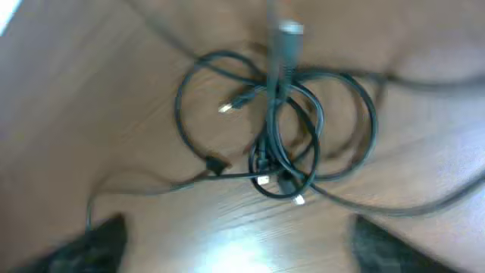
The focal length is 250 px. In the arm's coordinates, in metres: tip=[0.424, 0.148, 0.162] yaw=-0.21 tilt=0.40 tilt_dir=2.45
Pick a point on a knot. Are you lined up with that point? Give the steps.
Knot: pixel (273, 130)
Going straight down, the gripper lands at: (300, 131)
Offset right in the picture ≈ -0.026 m
Offset up in the picture ≈ 0.002 m
Picture right, in the arm's axes = (cos(yaw), sin(yaw)) = (cos(-0.21), sin(-0.21)) = (0.978, -0.208)
Picture up, in the arm's axes = (-sin(yaw), cos(yaw)) = (0.208, 0.978)
Move = offset right · picture right + offset up · picture up = -0.026 · (0.978, -0.208) + 0.002 · (0.208, 0.978) = (-0.025, 0.007) m
Target = tip + move = (0.424, 0.148) + (-0.025, 0.007) = (0.399, 0.155) m
Distance to move = √((-0.025)² + 0.007²) = 0.026 m
Lined up (within 0.02 m)? 0.026 ≥ 0.02, so no
